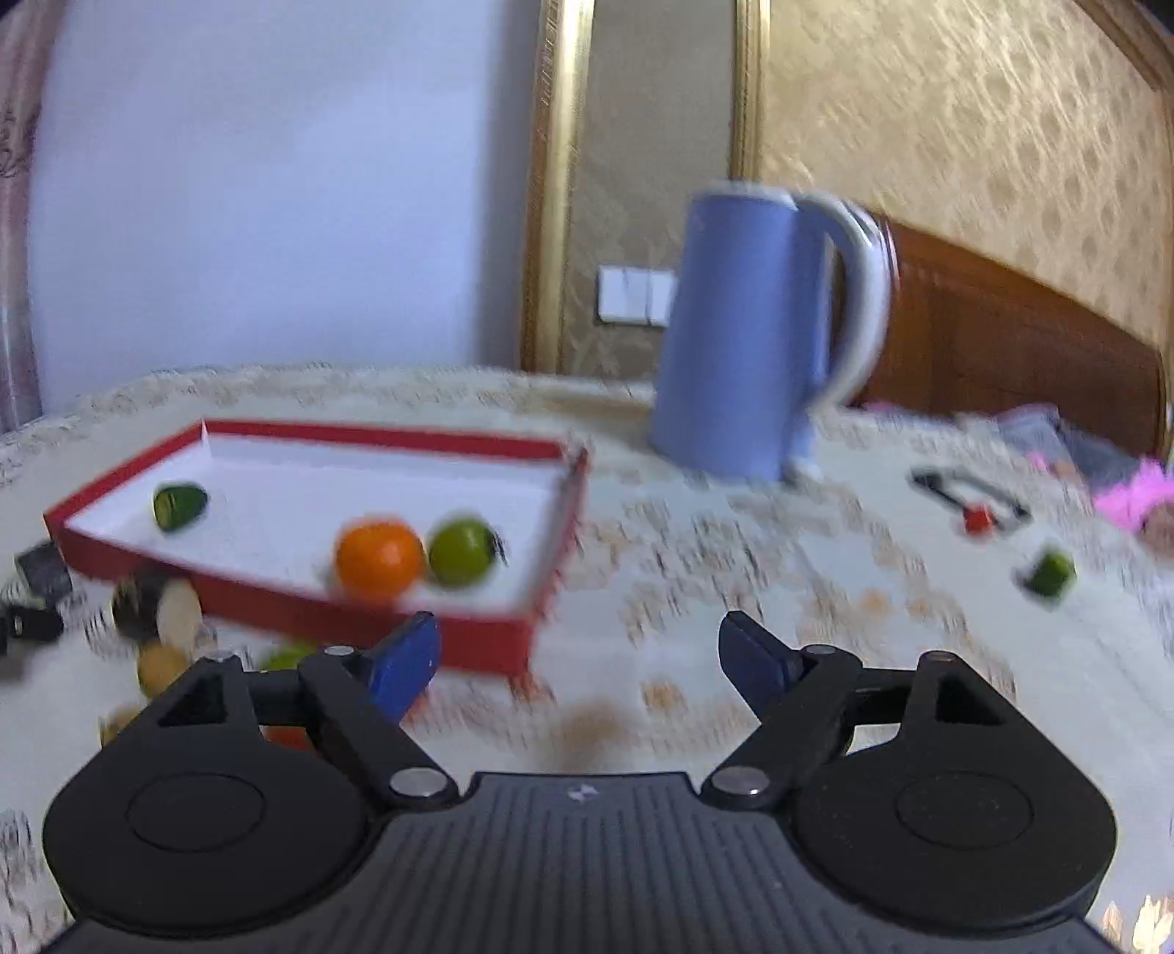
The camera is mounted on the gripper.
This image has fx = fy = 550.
the green tomato at (467, 548) physical width:
1.4 inches
camera-to-blue kettle distance:
15.6 inches
far object the tray vs the green tomato at (467, 548):
The tray
